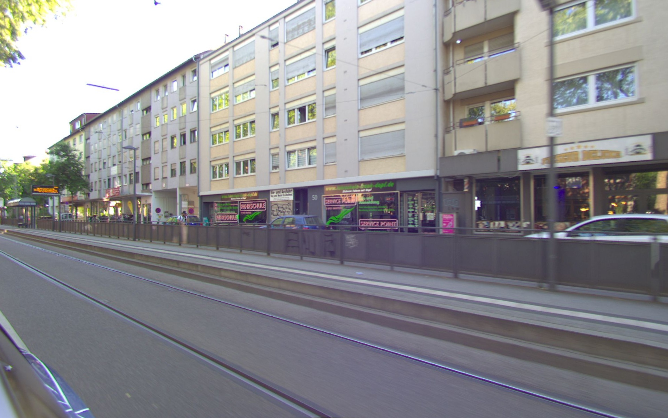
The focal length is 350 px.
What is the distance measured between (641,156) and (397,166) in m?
9.45

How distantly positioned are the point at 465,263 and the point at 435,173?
10.1 metres

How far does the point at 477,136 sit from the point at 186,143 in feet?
102

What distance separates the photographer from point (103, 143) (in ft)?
161

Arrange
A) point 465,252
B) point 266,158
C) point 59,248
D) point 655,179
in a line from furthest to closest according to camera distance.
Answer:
point 266,158, point 59,248, point 655,179, point 465,252

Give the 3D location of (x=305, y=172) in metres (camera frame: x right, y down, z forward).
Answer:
(-1.48, -2.20, 22.04)

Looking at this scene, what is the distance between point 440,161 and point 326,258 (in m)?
9.55

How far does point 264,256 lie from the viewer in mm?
10274

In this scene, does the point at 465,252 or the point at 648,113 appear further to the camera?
the point at 648,113

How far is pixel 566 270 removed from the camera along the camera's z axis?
552 cm

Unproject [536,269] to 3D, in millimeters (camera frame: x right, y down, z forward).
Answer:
(3502, 1012, 5851)

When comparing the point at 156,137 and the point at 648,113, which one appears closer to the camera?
the point at 648,113

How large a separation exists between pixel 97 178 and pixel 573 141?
56790 millimetres

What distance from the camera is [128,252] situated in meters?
11.3

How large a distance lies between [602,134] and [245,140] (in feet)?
70.1

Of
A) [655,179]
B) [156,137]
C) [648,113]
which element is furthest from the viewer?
[156,137]

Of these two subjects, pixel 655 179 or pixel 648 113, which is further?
pixel 655 179

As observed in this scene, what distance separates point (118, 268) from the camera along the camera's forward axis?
10078mm

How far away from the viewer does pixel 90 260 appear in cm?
1211

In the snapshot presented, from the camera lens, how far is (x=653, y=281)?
4.83m

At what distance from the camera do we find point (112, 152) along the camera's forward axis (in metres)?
46.5

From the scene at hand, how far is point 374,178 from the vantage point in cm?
1840

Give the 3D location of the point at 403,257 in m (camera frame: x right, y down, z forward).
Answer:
(1.60, 1.04, 7.43)
